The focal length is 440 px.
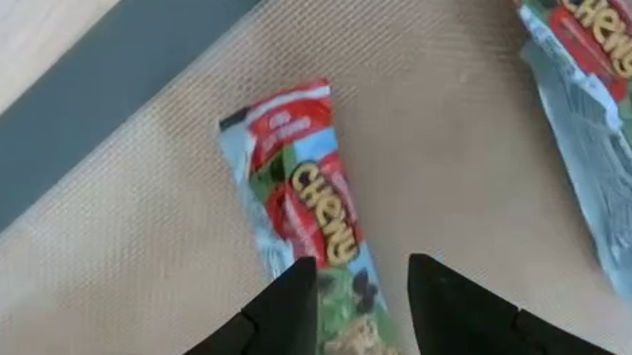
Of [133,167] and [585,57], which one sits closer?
[585,57]

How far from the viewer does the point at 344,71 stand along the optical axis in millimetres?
145

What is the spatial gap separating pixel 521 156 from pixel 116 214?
0.147 m

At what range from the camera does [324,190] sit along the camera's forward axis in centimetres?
13.7

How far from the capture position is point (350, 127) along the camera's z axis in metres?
0.150

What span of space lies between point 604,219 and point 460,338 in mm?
106

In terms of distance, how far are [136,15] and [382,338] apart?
134 mm

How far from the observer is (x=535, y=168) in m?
0.158

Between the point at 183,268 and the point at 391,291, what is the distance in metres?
0.082

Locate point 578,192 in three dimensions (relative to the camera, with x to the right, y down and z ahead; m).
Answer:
(0.093, 0.006, 0.152)

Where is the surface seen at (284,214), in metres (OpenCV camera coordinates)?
(-0.010, 0.012, 0.136)

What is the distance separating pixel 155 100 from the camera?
14.5 centimetres

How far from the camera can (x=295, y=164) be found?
134 millimetres

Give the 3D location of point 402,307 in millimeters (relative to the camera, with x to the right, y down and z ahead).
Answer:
(35, 52, 173)

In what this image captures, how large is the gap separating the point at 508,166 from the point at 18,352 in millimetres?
206

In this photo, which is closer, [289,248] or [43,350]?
[289,248]

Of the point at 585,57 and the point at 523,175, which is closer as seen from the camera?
the point at 585,57

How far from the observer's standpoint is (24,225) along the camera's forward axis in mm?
156

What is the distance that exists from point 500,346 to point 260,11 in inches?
4.57

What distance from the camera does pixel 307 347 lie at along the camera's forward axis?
0.084 meters

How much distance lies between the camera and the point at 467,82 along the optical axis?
0.482ft
